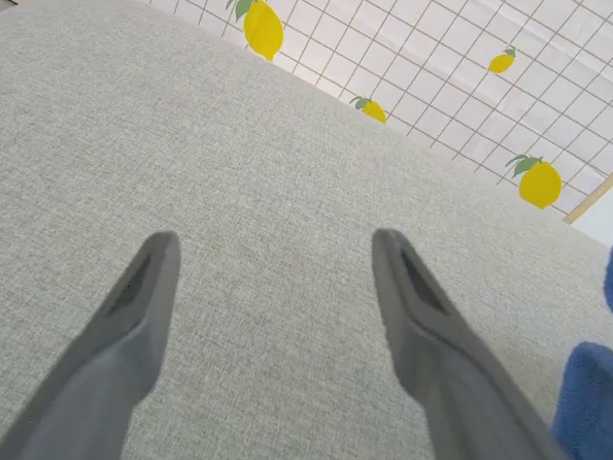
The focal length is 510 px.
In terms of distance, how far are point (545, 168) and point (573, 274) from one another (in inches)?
25.00

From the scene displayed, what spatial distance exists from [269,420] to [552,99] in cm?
86.6

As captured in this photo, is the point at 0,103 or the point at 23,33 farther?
the point at 23,33

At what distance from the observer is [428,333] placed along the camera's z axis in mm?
92

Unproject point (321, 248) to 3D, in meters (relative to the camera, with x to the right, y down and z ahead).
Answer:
(0.007, 0.009, 0.268)

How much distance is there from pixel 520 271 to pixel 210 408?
0.789ft

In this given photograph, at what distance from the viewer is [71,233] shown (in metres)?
0.205

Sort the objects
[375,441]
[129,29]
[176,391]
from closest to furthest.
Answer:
[176,391] < [375,441] < [129,29]

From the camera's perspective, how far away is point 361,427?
0.665 ft

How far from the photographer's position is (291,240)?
261 mm

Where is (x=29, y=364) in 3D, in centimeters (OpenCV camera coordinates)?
(-9.4, 4.6, 16.3)

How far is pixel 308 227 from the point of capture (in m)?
0.275

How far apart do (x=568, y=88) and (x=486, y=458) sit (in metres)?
0.933

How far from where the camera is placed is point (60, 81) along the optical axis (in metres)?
0.280

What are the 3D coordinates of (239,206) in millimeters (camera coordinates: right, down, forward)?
(-36, -13, 263)

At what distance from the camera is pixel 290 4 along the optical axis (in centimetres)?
86.2

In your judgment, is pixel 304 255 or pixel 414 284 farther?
pixel 304 255

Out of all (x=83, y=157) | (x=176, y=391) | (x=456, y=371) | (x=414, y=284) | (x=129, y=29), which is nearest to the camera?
(x=456, y=371)

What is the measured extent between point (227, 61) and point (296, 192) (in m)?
0.160

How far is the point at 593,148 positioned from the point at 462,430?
3.215 feet

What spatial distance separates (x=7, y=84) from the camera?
10.25 inches

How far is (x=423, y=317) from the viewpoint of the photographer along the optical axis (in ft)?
0.310

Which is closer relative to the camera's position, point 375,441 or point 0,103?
point 375,441
